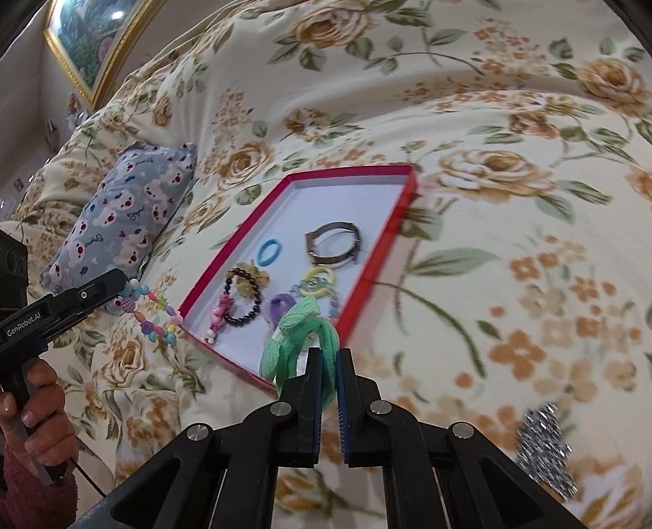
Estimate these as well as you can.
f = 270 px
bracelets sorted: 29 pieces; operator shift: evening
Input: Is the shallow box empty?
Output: No, it holds bracelets
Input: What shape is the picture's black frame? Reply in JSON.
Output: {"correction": "the picture frame is gold, not black", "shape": "rectangular, partly visible"}
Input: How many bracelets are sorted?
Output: 29 pieces have been sorted.
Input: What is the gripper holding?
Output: a soft green band
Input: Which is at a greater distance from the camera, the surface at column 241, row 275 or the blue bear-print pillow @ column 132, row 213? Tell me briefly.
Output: The more distant is the blue bear-print pillow @ column 132, row 213.
